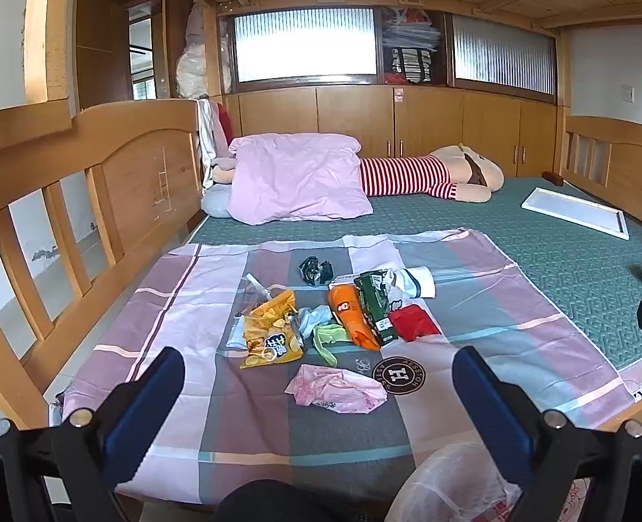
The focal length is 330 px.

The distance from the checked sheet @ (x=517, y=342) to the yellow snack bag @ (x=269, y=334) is 43.7 cm.
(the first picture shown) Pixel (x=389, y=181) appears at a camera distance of 127.4 cm.
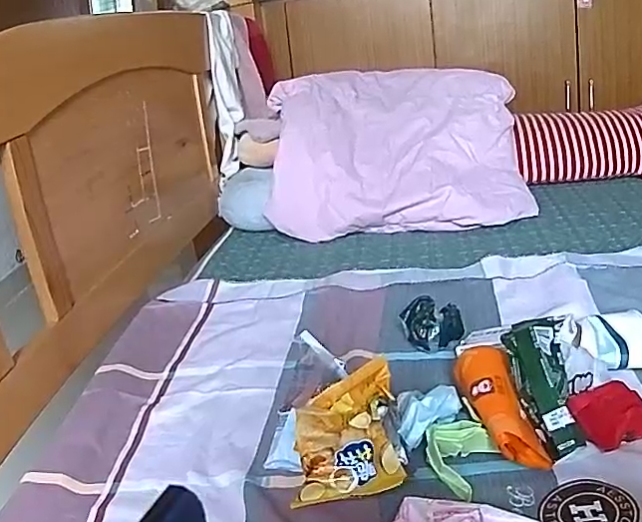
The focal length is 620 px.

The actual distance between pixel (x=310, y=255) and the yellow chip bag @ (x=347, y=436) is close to 60.5 cm.
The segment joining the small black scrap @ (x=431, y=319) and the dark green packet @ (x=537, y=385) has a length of 21.9 cm.
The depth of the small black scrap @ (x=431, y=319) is 69.6 cm.
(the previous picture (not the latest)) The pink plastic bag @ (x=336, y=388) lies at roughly 40.4 cm from the camera.
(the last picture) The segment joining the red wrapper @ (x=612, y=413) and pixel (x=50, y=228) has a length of 67.5 cm.
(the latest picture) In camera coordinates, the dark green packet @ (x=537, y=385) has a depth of 48.8 cm.
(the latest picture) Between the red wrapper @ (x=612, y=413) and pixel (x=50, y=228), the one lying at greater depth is pixel (x=50, y=228).
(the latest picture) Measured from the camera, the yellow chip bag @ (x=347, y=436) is 48.9 cm away.
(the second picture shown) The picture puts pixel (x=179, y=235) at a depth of 111.3 cm.
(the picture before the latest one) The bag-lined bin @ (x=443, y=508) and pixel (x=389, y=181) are 117.0 cm apart.
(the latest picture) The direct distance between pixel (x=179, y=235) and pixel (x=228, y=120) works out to 35.5 cm.
